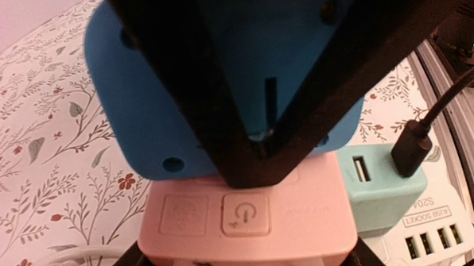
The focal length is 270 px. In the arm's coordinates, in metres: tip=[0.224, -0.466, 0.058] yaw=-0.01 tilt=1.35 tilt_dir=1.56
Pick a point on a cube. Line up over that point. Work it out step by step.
Cube: pixel (250, 223)
Where the gripper would land: (248, 236)
Error right in the picture ≈ 0.001 m
Error up in the picture ≈ -0.011 m, after correcting for the viewing angle (in raw pixels, the point is above the landing spot)
Picture right, in the arm's axes = (cos(yaw), sin(yaw)) = (cos(-0.01), sin(-0.01)) = (1.000, -0.010)
Picture up, in the arm's axes = (-sin(yaw), cos(yaw)) = (0.010, 1.000)
Move = error right × picture right + error up × picture up = 0.001 × (1.000, -0.010) + (-0.011) × (0.010, 1.000) = (0.001, -0.011) m
Goal = tip + move = (0.224, -0.466) + (0.001, -0.011) = (0.225, -0.477) m
Distance to move = √(0.001² + (-0.011)²) = 0.011 m
Lined up to begin with (within 0.02 m)? 0.011 < 0.02, so yes
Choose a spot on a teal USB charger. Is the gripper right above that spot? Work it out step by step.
Teal USB charger: pixel (385, 184)
Where the gripper would land: (248, 236)
Error right in the picture ≈ 0.049 m
Error up in the picture ≈ 0.006 m
Picture right, in the arm's axes = (cos(yaw), sin(yaw)) = (cos(-0.01), sin(-0.01)) = (1.000, -0.010)
Picture up, in the arm's axes = (-sin(yaw), cos(yaw)) = (0.010, 1.000)
Move = error right × picture right + error up × picture up = 0.049 × (1.000, -0.010) + 0.006 × (0.010, 1.000) = (0.049, 0.006) m
Goal = tip + move = (0.224, -0.466) + (0.049, 0.006) = (0.273, -0.460) m
Distance to move = √(0.049² + 0.006²) = 0.049 m
Lined up (within 0.02 m)? 0.049 ≥ 0.02, so no
